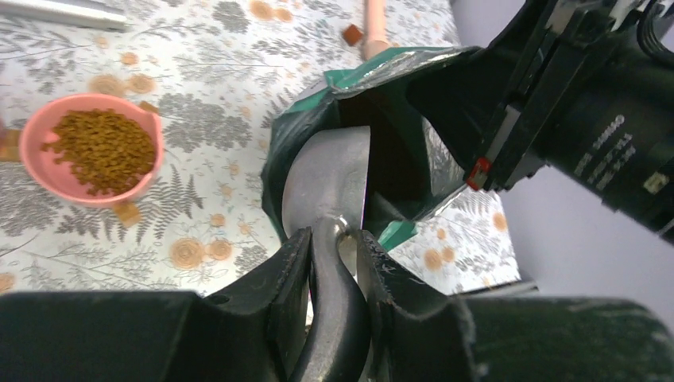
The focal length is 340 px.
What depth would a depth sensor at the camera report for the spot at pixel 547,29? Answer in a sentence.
The distance between the lens and the spot at pixel 547,29 is 134 millimetres.

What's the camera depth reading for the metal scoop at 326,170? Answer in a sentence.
The estimated depth of the metal scoop at 326,170 from the camera is 164 millimetres.

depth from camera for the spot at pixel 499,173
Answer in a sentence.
As far as I can tell, the spot at pixel 499,173 is 163 millimetres from the camera.

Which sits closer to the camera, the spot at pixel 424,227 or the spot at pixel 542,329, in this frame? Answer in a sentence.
Of the spot at pixel 424,227 and the spot at pixel 542,329, the lower depth value goes to the spot at pixel 542,329.

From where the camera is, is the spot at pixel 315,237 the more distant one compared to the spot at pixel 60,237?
no

